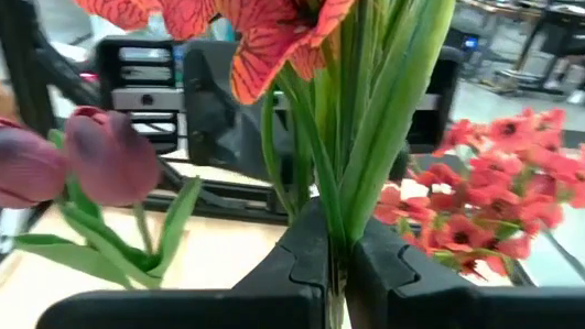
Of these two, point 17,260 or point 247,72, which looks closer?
point 247,72

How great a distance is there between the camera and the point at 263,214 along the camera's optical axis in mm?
584

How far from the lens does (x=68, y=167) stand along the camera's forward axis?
15.9 cm

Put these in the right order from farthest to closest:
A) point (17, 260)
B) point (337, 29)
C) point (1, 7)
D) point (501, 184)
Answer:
point (17, 260), point (1, 7), point (501, 184), point (337, 29)

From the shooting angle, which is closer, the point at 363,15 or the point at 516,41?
the point at 363,15

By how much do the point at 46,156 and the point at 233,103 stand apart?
0.08 m

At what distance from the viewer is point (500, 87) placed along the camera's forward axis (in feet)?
14.35

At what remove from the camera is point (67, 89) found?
45.8cm

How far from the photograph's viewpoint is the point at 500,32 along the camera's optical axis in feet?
14.42

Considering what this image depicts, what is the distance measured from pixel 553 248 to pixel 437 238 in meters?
2.29

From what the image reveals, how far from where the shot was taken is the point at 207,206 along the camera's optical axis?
1.876ft

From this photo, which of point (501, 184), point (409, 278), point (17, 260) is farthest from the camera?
point (17, 260)

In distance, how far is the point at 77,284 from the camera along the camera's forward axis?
44.9cm

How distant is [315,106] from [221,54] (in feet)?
0.24

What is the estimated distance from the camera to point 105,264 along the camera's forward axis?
0.21 m

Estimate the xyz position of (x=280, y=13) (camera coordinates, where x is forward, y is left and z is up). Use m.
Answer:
(0.079, 0.003, 0.034)

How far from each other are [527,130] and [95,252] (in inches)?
10.89

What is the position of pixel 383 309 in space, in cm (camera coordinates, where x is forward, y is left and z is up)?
(6.3, -1.6, -2.6)

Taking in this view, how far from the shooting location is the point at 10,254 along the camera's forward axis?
47.1 cm

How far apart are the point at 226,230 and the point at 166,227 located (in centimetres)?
36.7

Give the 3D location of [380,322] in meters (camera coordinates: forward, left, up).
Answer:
(0.065, -0.016, -0.029)

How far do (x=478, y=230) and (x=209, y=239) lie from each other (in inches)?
15.75

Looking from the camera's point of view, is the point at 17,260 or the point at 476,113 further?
the point at 476,113
